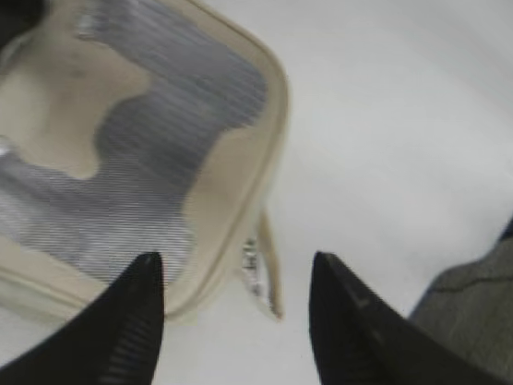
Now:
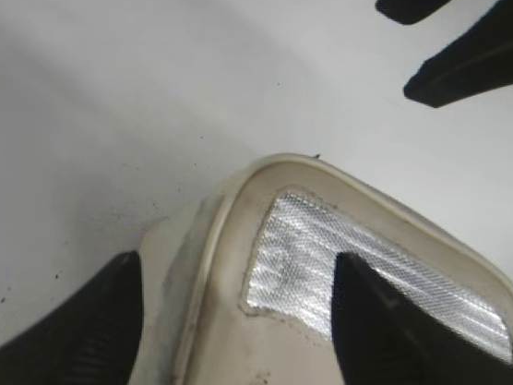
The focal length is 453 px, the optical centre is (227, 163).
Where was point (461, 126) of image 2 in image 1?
[401, 60]
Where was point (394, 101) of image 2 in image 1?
[338, 34]
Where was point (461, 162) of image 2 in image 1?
[396, 88]
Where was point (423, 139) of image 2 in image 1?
[360, 66]
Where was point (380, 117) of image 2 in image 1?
[322, 45]
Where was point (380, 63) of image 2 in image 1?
[330, 5]
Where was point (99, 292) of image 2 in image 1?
on the gripper
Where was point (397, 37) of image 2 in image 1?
out of view
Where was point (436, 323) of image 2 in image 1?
on the gripper
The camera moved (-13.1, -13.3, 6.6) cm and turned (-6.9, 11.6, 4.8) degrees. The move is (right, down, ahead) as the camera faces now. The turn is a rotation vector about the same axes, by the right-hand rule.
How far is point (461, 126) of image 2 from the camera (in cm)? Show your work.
In image 1: (401, 60)
Lens distortion: small
With the camera's turn undone = (401, 60) rotated by (6.9, -11.6, -4.8) degrees = (295, -3)
Parallax in x = 295 − 461 = -166 px
Pixels from centre = 295 − 227 = 68 px
Depth = (focal length × move right − pixels from centre × move ahead) / parallax = (453 × (-13.1) − 68 × 6.6) / (-166) = (-5934.3 − 448.8) / (-166) = -6383.1 / (-166) = 38.5 cm
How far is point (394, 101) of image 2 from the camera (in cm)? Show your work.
In image 1: (338, 34)
Lens distortion: small
With the camera's turn undone = (338, 34) rotated by (6.9, -11.6, -4.8) degrees = (233, -28)
Parallax in x = 233 − 394 = -161 px
Pixels from centre = 233 − 227 = 6 px
Depth = (focal length × move right − pixels from centre × move ahead) / parallax = (453 × (-13.1) − 6 × 6.6) / (-161) = (-5934.3 − 39.6) / (-161) = -5973.9 / (-161) = 37.1 cm
